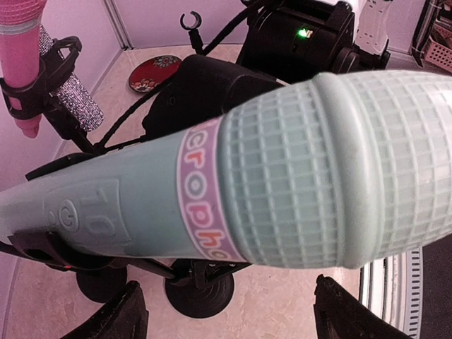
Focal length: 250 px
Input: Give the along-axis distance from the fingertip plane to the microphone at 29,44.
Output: 8.0 cm
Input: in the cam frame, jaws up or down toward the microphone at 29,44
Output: up
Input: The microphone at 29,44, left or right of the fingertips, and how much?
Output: 13.4 cm to the left
